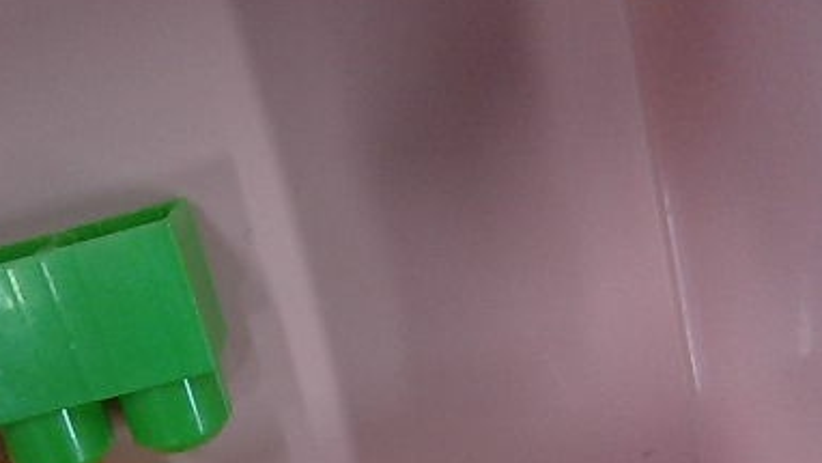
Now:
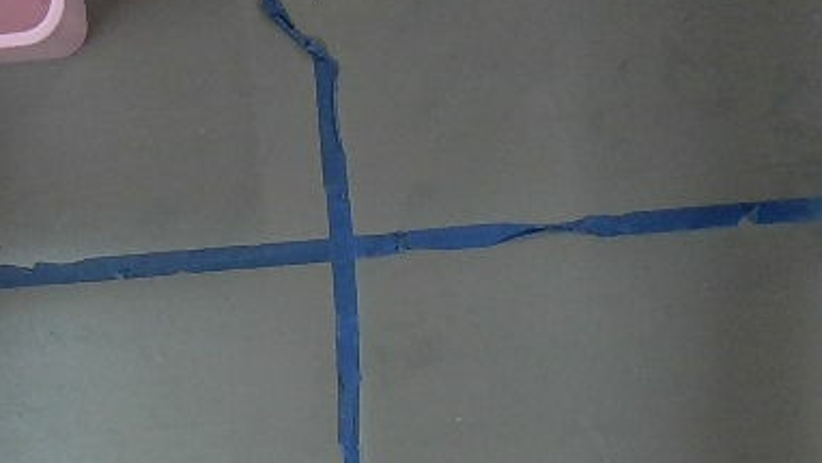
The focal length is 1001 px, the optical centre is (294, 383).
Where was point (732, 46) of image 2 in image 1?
out of view
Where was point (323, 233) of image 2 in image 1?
out of view
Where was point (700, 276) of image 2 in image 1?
out of view
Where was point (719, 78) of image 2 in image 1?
out of view
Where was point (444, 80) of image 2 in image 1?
out of view
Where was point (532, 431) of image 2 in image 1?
out of view
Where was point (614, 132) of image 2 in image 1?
out of view
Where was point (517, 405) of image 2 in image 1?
out of view
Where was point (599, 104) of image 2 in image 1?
out of view
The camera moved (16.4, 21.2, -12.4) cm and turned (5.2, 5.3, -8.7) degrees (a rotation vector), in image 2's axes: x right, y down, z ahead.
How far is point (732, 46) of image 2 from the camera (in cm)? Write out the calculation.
Match in image 1: out of view, so can't triangulate
Depth: about 42.1 cm
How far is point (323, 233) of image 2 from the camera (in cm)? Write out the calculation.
Match in image 1: out of view, so can't triangulate
Depth: about 43.1 cm
